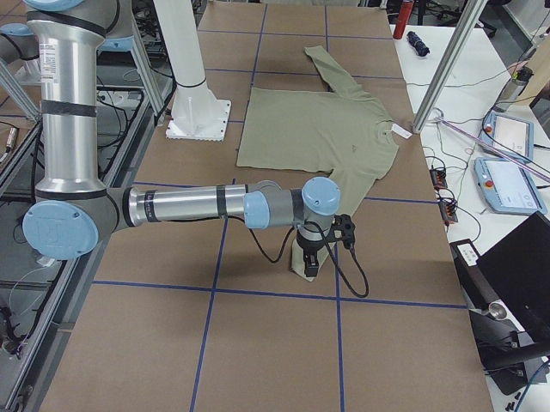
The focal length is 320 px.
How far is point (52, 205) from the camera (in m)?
0.55
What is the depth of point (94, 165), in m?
0.61
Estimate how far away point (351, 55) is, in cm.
180.5
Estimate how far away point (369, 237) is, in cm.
113.3
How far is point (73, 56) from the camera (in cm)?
53.9
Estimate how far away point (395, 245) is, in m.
1.12
